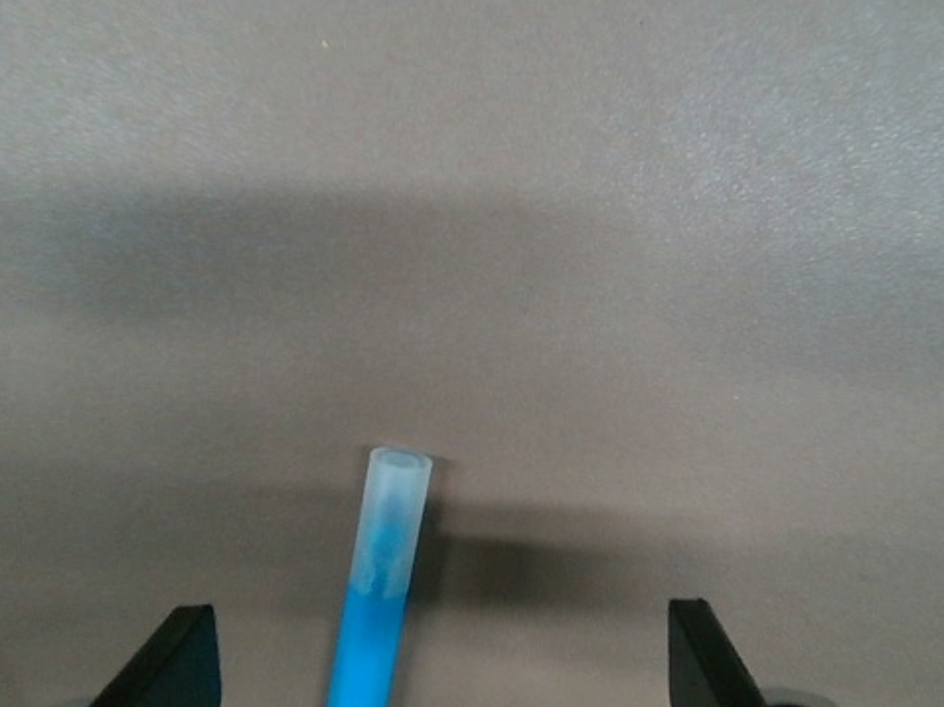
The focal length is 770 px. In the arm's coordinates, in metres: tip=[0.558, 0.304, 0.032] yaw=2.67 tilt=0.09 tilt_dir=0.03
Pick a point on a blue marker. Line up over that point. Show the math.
Blue marker: at (395, 492)
Where the gripper would land: (461, 548)
Offset right in the image ≈ -0.015 m
Offset up in the image ≈ 0.017 m
Image right, in the arm's axes = (cos(yaw), sin(yaw)) = (cos(2.67), sin(2.67)) = (-0.891, 0.454)
Image up, in the arm's axes = (-sin(yaw), cos(yaw)) = (-0.454, -0.891)
Move = offset right · image right + offset up · image up = -0.015 · (-0.891, 0.454) + 0.017 · (-0.454, -0.891) = (0.006, -0.022) m
Target = tip + move = (0.558, 0.304) + (0.006, -0.022) = (0.564, 0.282) m
Length of the move = √(0.006² + (-0.022)²) = 0.023 m
Already lined up (within 0.02 m)? 0.023 ≥ 0.02, so no
